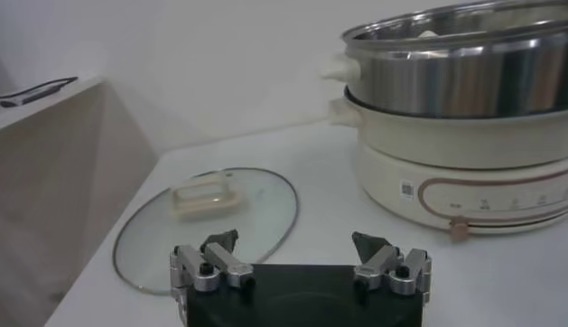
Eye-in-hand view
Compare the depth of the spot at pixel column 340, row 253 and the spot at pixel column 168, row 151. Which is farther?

The spot at pixel column 168, row 151

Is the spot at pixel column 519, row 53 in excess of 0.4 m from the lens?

No

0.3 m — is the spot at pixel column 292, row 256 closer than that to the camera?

No

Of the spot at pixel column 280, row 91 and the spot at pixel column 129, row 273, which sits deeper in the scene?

The spot at pixel column 280, row 91

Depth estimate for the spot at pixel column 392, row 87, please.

0.296 m

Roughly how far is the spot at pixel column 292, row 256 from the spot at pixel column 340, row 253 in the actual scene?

0.060 m

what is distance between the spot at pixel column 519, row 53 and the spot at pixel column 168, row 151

0.701 m

